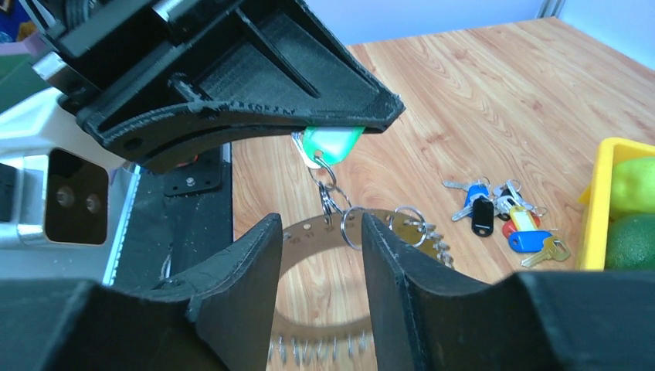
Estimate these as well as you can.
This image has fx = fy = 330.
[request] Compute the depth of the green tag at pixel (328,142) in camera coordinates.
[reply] Its depth is about 14.4 cm.
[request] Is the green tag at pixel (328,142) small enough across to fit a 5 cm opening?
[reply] yes
